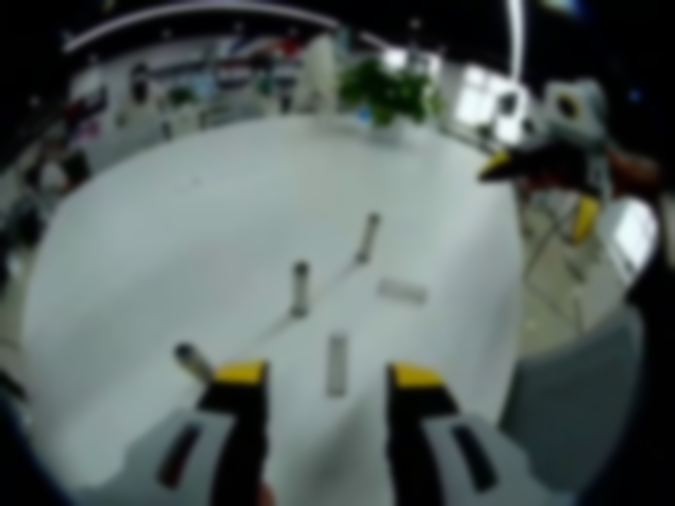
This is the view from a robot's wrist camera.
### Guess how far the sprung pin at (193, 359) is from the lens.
About 0.103 m.

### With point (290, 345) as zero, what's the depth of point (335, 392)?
About -0.026 m.

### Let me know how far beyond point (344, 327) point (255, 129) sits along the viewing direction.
About 0.535 m.

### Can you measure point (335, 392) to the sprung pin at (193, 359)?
About 0.104 m.

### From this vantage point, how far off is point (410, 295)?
About 0.226 m.

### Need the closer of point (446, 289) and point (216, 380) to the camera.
Point (216, 380).

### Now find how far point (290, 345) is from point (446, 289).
About 0.186 m.

